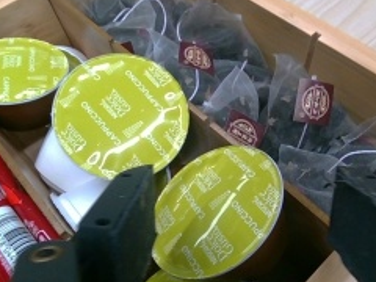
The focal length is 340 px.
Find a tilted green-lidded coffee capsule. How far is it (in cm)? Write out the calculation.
Pixel: (220, 212)
Endpoints: (162, 266), (269, 159)
Apparent span = √((269 − 162)² + (266 − 159)²) = 151 px
True span ≈ 5.2 cm
Depth = focal length × true span / apparent span = 340 × 5.2 / 151 = 11.7 cm
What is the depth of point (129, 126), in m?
0.135
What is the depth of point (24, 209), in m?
0.132
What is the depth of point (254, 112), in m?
0.165
